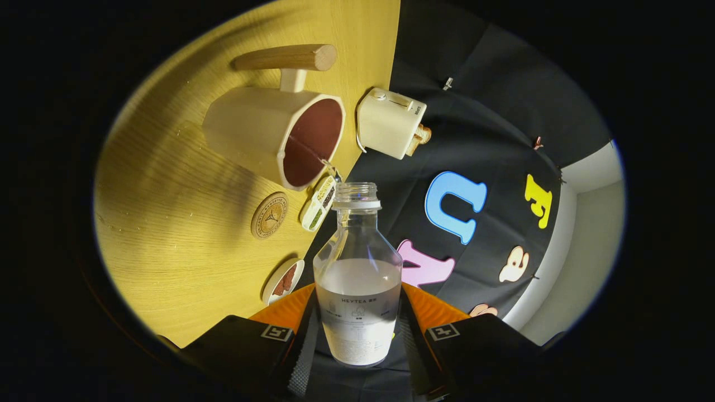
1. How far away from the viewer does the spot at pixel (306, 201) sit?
37 cm
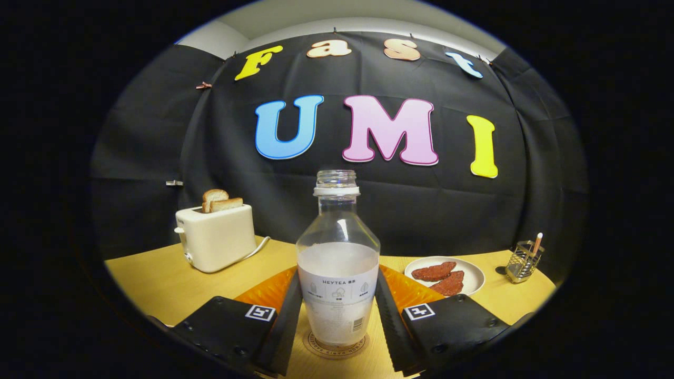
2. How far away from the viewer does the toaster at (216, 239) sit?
32 cm
